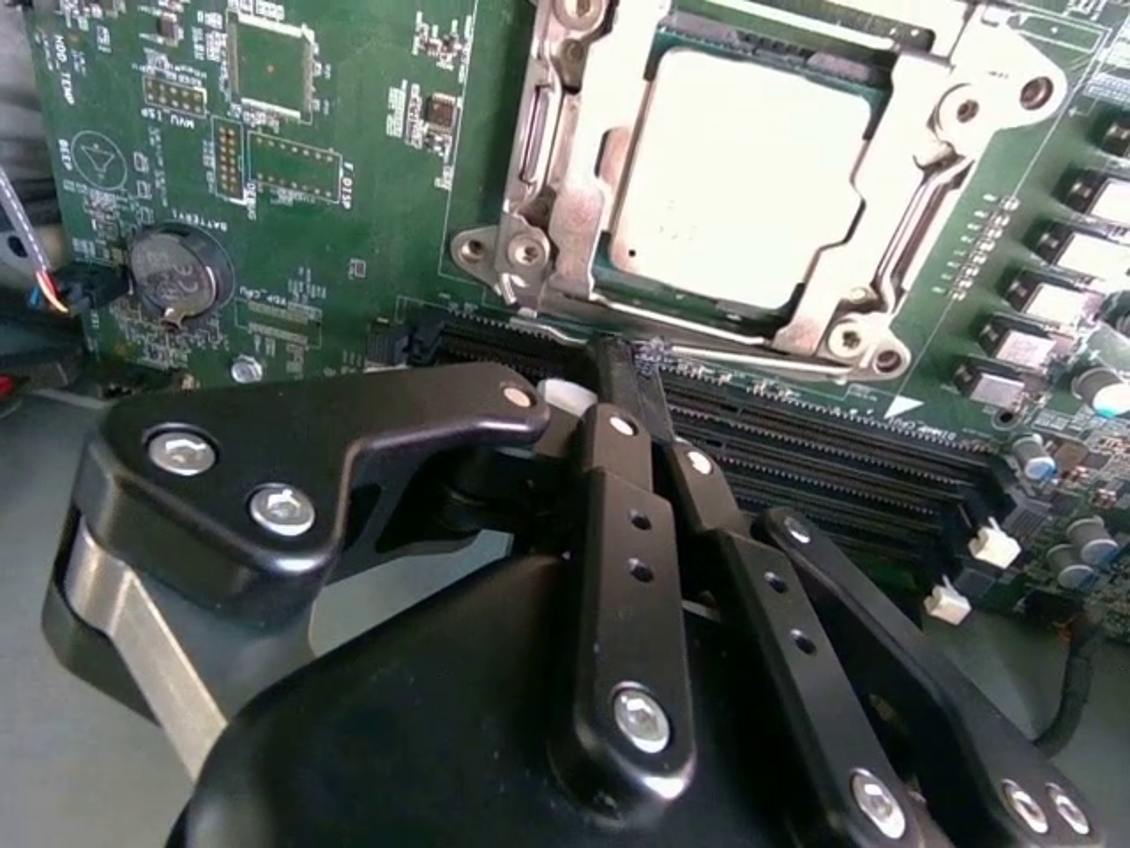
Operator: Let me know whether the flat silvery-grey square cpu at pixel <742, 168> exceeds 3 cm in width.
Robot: Yes
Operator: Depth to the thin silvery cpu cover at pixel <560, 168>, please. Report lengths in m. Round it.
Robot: 0.13 m.
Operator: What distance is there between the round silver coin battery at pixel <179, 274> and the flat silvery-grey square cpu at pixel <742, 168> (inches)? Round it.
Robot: Around 5 in.
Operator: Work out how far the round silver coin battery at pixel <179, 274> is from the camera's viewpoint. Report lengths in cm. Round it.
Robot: The round silver coin battery at pixel <179, 274> sits about 16 cm away.
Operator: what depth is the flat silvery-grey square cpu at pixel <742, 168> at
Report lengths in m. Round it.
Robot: That's 0.13 m.
